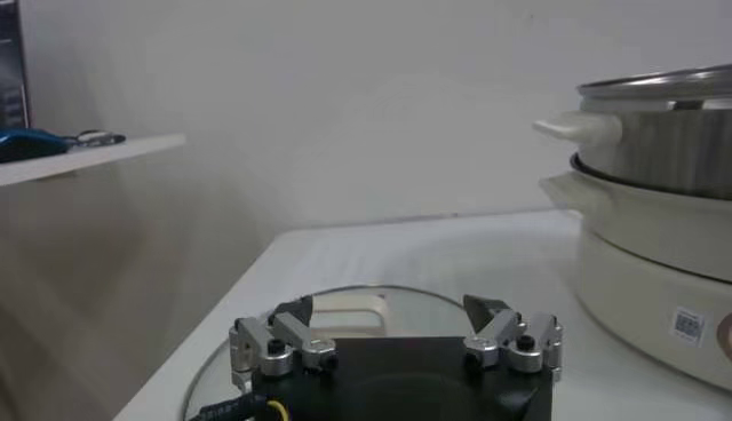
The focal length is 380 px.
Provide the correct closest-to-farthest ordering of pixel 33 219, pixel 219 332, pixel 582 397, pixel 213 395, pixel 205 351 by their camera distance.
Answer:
pixel 582 397 → pixel 213 395 → pixel 205 351 → pixel 219 332 → pixel 33 219

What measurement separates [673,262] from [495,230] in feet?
1.146

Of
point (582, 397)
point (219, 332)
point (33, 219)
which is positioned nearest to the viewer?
point (582, 397)

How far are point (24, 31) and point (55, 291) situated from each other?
0.539 metres

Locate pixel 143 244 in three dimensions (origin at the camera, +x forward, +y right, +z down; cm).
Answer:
(78.4, -47.5, 6.3)

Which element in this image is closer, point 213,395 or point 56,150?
point 213,395

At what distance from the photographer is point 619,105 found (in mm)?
277

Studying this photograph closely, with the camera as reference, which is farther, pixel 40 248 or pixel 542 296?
pixel 40 248

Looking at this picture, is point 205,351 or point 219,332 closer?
point 205,351

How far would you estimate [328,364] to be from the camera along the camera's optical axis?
146mm

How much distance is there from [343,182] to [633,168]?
1.611 ft

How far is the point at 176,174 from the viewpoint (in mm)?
729

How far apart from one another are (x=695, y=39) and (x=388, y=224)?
1.853 feet

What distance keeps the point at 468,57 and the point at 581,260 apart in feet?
1.284

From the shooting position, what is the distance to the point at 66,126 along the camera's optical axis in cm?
72.2

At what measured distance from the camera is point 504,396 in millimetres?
127

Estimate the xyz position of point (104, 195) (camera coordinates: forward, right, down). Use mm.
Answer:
(758, -540, -39)

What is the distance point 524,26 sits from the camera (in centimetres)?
59.2

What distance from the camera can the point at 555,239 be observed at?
553 millimetres

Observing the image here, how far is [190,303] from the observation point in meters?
0.818

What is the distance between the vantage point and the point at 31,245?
810 mm

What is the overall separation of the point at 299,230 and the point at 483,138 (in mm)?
378

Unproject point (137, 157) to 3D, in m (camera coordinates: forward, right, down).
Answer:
(0.725, -0.451, -0.110)
